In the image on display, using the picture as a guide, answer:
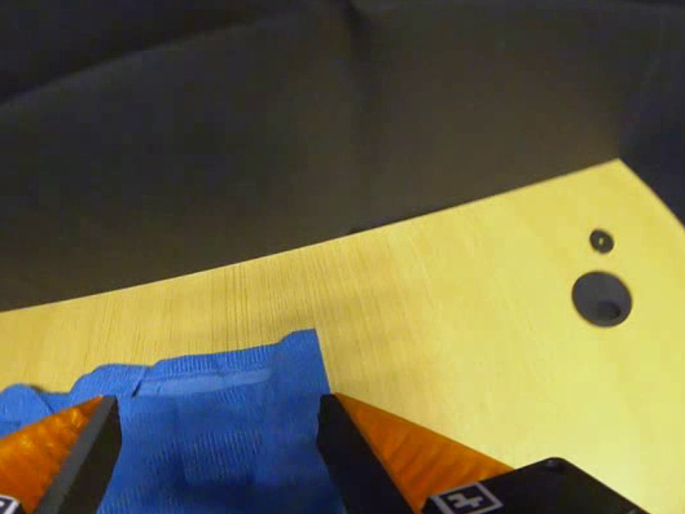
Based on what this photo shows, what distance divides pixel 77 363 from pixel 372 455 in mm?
305

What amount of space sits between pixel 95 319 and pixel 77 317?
0.03m

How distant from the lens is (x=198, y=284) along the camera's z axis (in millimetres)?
347

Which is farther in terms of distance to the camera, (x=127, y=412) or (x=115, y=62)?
(x=127, y=412)

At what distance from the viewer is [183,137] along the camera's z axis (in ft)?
0.72

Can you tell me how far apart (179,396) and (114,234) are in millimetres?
150

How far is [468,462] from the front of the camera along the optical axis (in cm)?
10.6

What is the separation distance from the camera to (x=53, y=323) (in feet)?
1.09

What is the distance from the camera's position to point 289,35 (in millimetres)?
181

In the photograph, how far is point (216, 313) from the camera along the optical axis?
1.057 ft

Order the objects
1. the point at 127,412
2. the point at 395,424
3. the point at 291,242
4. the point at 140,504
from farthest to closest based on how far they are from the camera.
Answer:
the point at 291,242 > the point at 127,412 > the point at 140,504 > the point at 395,424

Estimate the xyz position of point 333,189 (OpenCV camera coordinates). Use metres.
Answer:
(-0.006, -0.056, 0.304)

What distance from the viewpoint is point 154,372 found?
0.28 meters

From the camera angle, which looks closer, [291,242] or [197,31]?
[197,31]

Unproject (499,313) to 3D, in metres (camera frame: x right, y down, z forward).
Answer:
(0.119, 0.047, 0.291)

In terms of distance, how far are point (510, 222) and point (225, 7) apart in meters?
0.29

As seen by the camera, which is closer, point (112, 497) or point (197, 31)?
point (197, 31)

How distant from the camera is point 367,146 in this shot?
27.2 centimetres

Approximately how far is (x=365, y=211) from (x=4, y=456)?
305 millimetres

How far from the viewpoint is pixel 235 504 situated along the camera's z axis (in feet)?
0.67

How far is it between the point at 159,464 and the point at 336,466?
155 mm

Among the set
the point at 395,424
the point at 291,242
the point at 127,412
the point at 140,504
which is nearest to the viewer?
the point at 395,424

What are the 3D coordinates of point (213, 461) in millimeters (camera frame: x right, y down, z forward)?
(-71, 151, 227)
